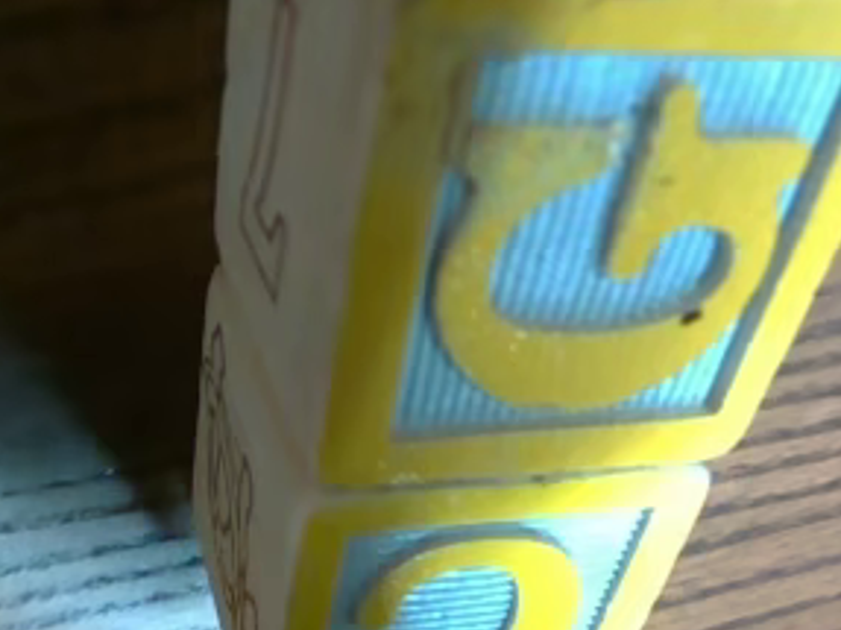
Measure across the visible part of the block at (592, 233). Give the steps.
Real size ≈ 3.7 cm
Edge pixels: (222, 162), (823, 278)
Apparent size = √((823 - 222)² + (278 - 162)²) = 612 px
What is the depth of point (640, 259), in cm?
4.9
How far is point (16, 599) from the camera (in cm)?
9.6
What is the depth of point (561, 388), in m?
0.054
